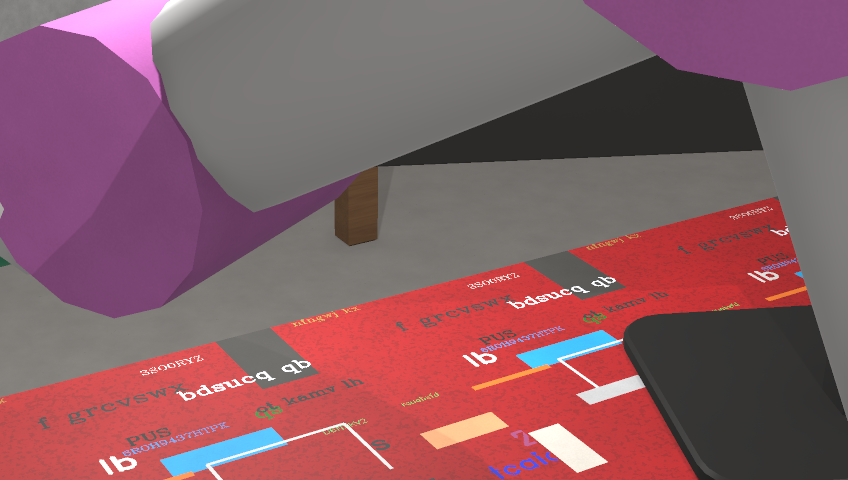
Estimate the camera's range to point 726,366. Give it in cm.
76.9
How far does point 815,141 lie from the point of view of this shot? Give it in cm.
31.4
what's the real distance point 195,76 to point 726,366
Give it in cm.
39.5
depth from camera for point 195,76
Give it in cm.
46.6
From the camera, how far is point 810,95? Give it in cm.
31.0
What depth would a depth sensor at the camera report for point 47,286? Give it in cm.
53.7
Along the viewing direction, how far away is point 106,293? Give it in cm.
52.3
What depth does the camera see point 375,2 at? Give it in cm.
39.1
